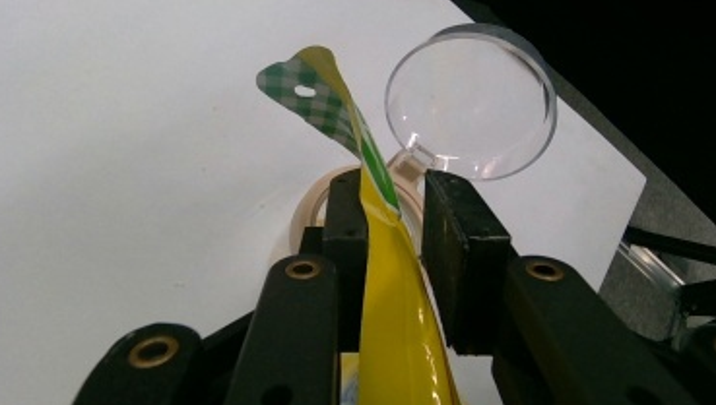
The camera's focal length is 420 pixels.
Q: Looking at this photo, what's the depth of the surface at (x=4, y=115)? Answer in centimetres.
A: Roughly 26.5 centimetres.
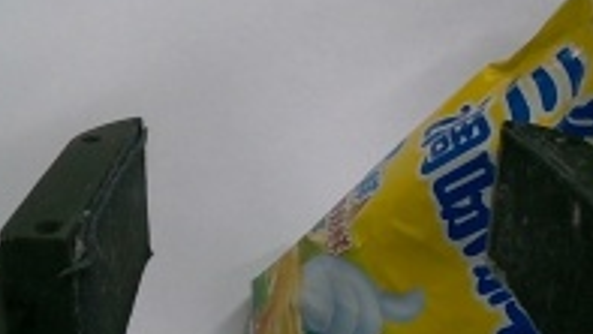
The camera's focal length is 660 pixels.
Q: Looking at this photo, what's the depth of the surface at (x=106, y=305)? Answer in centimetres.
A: Roughly 8.3 centimetres.
